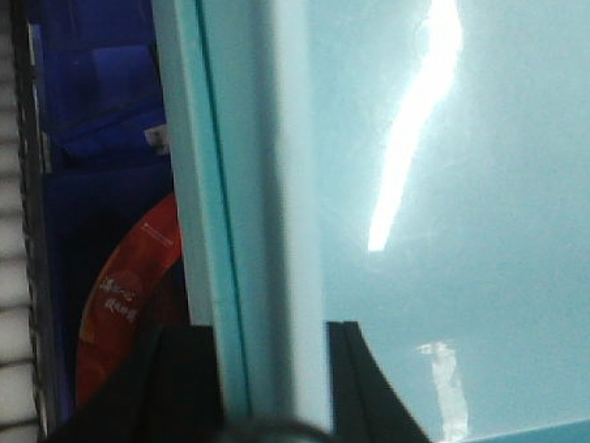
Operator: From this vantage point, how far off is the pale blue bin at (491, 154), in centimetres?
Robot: Roughly 20 cm.
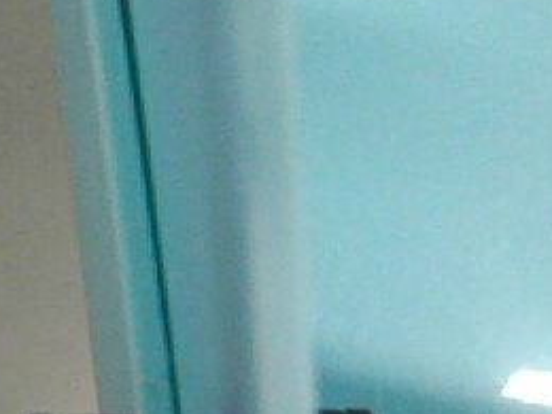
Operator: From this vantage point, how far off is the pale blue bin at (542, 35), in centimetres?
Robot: Roughly 19 cm.
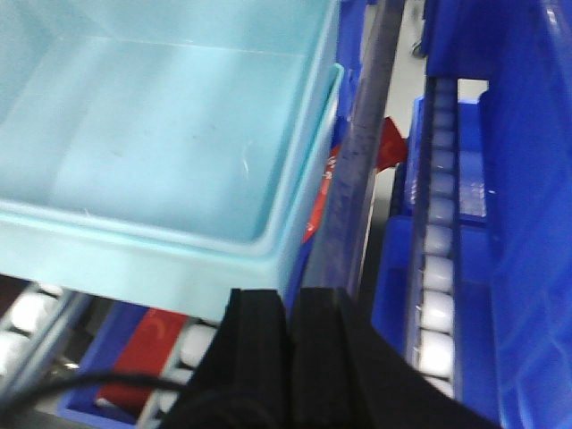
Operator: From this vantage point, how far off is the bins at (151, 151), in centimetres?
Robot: Roughly 37 cm.
